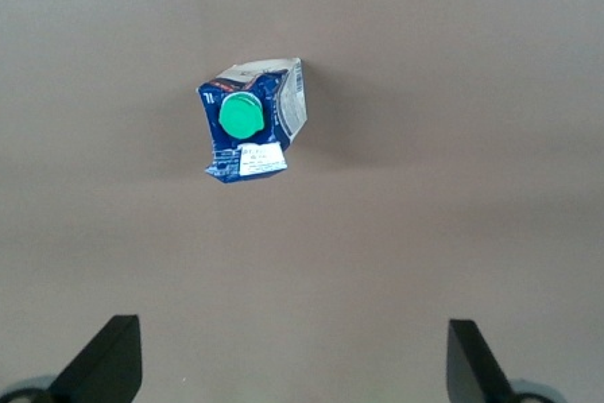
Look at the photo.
what depth is the green cap seen at (242, 119) at
Reply in plain English. Answer: Approximately 38.9 centimetres.
I'm curious how wide the green cap seen at (242, 119) is. Reply in plain English. Answer: It measures about 3.3 centimetres.
